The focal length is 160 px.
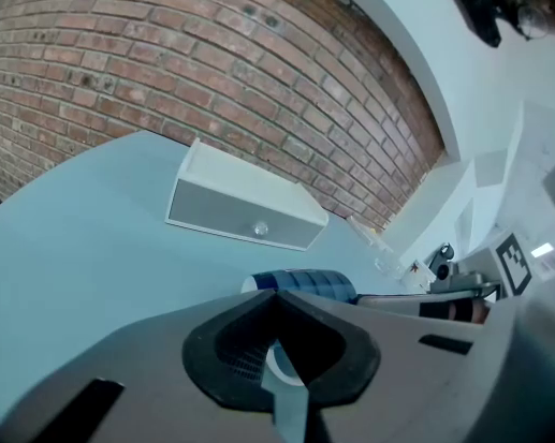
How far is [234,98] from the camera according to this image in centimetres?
36.9

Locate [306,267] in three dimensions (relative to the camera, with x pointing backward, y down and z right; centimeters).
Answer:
(-27.2, 8.0, 5.0)

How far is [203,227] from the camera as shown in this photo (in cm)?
20.0

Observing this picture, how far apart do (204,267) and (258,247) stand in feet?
0.31

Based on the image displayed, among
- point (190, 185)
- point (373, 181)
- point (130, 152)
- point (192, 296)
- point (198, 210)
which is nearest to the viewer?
point (192, 296)

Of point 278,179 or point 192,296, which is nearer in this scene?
point 192,296

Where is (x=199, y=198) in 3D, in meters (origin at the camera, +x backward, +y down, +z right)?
(-0.173, -0.025, -0.090)

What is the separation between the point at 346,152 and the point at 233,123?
1.345 feet

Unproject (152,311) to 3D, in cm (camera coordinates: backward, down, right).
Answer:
(-10.3, 7.5, -10.1)

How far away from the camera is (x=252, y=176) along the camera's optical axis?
0.837 ft

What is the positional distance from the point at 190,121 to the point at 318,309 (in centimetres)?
51.4

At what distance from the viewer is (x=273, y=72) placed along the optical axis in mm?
348

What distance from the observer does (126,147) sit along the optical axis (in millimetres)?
235

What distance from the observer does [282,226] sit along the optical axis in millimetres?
245

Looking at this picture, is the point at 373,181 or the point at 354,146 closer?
the point at 354,146

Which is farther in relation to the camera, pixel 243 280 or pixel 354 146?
pixel 354 146

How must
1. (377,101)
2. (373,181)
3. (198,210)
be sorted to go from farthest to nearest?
1. (373,181)
2. (377,101)
3. (198,210)

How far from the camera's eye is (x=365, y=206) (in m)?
0.74

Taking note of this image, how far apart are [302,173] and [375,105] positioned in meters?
0.38

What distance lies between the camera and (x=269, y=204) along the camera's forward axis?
0.705ft

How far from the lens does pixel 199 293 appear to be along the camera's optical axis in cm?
14.1

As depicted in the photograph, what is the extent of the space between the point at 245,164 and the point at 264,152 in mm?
234

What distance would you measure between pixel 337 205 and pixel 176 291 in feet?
2.24
